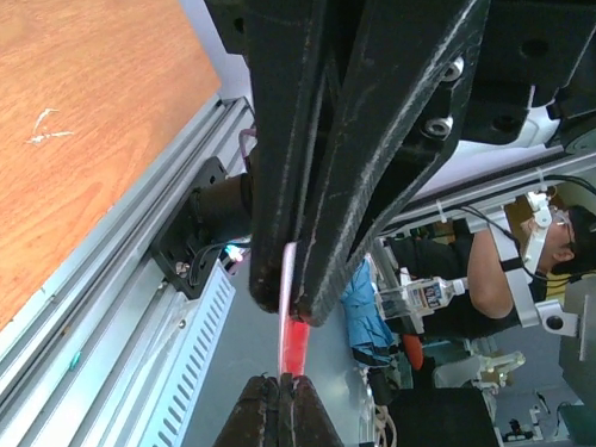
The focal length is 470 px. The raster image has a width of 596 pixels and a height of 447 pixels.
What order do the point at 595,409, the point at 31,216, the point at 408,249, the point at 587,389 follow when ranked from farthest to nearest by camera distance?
the point at 408,249
the point at 587,389
the point at 595,409
the point at 31,216

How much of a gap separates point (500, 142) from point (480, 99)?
0.063ft

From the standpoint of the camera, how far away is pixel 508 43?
11.9 cm

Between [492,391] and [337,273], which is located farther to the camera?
[492,391]

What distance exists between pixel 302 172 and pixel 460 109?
2.10 inches

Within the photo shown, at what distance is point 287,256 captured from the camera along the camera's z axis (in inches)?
3.71

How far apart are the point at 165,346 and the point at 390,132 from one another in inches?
13.25

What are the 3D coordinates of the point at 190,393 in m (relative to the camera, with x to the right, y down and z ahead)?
(-0.092, 0.145, 0.389)

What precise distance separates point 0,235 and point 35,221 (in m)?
0.030

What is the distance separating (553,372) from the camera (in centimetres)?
333.5

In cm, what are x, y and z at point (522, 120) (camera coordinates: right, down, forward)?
(6.3, -2.9, 13.5)

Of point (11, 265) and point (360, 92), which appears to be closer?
point (360, 92)

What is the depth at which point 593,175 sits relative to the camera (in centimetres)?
72.5

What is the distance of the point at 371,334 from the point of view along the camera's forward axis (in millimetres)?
824

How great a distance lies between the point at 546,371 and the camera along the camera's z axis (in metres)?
3.361

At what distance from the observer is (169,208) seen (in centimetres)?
44.9

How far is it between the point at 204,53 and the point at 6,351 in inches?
19.90

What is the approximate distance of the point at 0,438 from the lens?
238 mm

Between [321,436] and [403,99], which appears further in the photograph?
[403,99]

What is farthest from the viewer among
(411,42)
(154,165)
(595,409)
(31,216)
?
(595,409)

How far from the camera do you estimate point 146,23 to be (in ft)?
1.716

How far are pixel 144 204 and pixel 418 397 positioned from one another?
1301 mm

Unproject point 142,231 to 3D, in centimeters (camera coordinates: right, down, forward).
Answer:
(-13.6, 0.7, 40.1)
